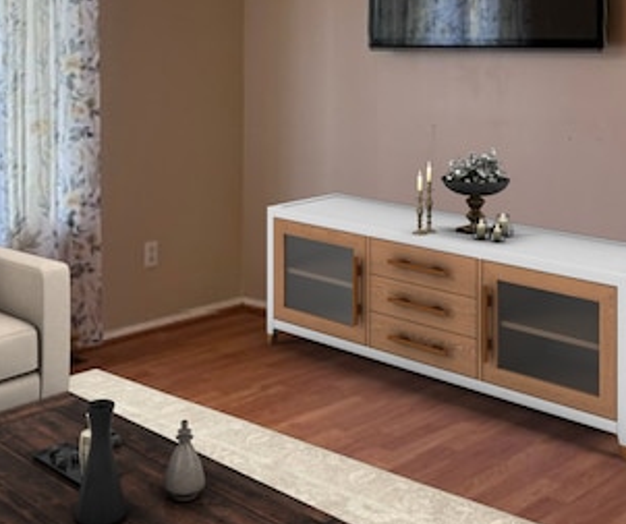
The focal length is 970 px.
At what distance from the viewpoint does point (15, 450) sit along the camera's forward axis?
258cm

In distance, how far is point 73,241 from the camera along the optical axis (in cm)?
482

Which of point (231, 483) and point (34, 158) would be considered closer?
point (231, 483)

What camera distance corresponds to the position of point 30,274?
3.63m

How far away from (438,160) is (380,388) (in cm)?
123

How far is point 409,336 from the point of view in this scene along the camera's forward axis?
435 centimetres

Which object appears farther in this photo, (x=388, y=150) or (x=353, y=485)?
(x=388, y=150)

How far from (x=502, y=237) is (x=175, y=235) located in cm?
202

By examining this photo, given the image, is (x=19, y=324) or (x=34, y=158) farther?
(x=34, y=158)

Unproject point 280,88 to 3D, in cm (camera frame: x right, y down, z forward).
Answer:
(-19, -99, 554)

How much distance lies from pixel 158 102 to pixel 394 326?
1879mm

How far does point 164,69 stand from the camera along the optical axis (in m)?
5.27

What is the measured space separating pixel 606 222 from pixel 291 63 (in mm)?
2047

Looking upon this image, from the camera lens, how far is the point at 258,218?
5.75 meters

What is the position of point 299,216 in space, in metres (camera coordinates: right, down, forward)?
(-0.07, -0.22, 4.79)

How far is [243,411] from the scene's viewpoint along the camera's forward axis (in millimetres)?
4095

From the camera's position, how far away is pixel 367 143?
517 cm

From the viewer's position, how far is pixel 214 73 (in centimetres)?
552

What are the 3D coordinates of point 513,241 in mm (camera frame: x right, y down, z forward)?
(851, -88, 4187)

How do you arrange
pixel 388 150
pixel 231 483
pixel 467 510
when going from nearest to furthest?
pixel 231 483 → pixel 467 510 → pixel 388 150

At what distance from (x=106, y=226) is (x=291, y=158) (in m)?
1.13

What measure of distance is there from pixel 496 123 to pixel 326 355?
1394mm

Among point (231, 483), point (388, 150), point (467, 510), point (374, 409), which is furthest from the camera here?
point (388, 150)
